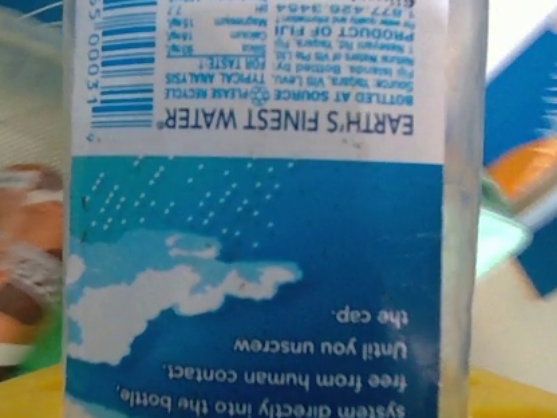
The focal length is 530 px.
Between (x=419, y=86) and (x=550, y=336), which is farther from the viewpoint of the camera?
(x=550, y=336)

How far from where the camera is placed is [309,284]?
5.5 centimetres

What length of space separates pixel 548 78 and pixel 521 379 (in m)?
0.445

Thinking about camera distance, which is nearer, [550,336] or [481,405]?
[481,405]

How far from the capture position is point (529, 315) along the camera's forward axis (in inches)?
32.04

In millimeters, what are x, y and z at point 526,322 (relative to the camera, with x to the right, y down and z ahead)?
(369, 168, 816)

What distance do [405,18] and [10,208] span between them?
26.6cm

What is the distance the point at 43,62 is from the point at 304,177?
26.1 cm

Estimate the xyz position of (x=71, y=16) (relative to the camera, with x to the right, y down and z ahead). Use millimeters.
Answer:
(-24, -22, 58)

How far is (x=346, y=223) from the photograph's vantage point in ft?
0.180

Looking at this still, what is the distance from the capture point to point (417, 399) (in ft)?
0.185

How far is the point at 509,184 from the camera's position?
79.1cm

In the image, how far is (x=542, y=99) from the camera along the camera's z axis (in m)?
0.655

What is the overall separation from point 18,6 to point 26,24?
154 millimetres

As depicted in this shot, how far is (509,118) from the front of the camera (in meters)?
0.667

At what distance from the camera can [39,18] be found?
40.1 cm
